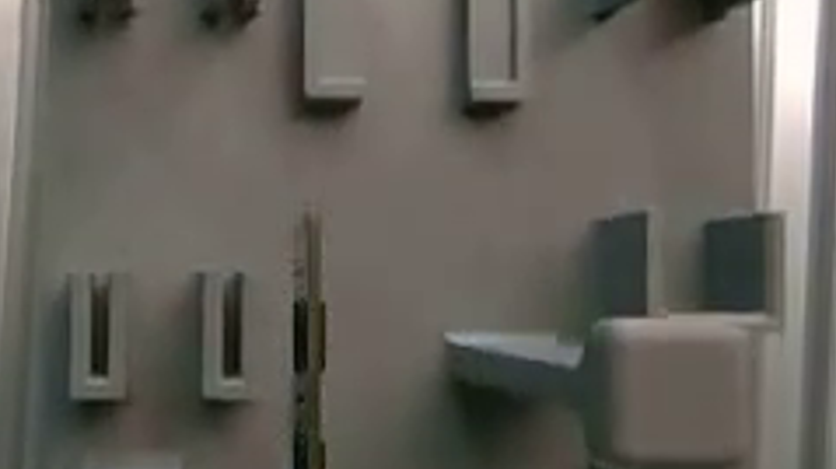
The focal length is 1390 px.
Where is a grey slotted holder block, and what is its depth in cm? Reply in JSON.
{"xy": [424, 85], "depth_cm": 40.3}
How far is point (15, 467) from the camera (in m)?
0.400
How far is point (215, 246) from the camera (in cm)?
40.0
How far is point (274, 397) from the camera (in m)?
0.396
